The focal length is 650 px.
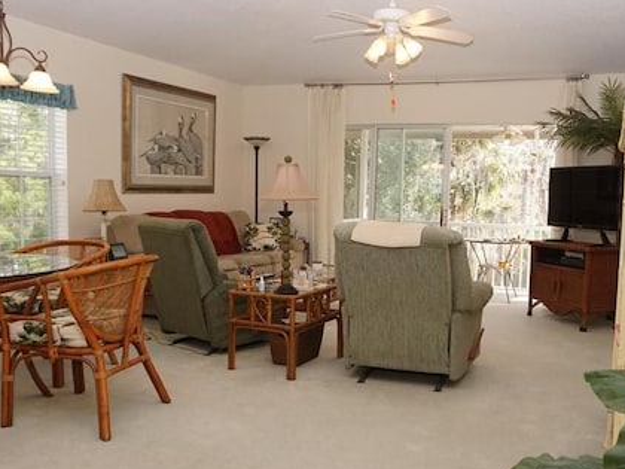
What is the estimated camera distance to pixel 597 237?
6.52 metres

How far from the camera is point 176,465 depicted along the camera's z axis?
2666 millimetres

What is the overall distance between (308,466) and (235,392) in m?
1.08

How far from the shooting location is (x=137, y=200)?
256 inches

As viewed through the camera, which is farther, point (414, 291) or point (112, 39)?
point (112, 39)

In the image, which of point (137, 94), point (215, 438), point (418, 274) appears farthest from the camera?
point (137, 94)

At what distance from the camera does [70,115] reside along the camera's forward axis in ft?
18.7

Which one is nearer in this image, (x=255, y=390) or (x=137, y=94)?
(x=255, y=390)

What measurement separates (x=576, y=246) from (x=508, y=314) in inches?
37.9

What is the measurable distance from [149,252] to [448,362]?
2.14 m

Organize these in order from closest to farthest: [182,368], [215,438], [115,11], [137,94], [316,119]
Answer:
1. [215,438]
2. [182,368]
3. [115,11]
4. [137,94]
5. [316,119]

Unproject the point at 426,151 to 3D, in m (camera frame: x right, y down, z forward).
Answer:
(1.33, -0.97, 7.53)

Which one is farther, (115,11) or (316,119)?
(316,119)

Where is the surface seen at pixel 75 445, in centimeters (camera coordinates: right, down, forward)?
(-104, 93, 289)

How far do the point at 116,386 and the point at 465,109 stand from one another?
16.4 feet

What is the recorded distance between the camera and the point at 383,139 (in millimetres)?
7738

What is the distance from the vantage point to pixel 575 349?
4.80m

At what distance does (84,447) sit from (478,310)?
7.26 feet

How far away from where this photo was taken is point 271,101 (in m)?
8.13

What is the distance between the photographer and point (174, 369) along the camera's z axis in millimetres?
4097

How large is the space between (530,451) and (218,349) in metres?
2.38

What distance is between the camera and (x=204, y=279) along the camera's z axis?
4.30 m

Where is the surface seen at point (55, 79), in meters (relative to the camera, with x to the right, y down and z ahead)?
(-2.10, -1.27, 5.54)
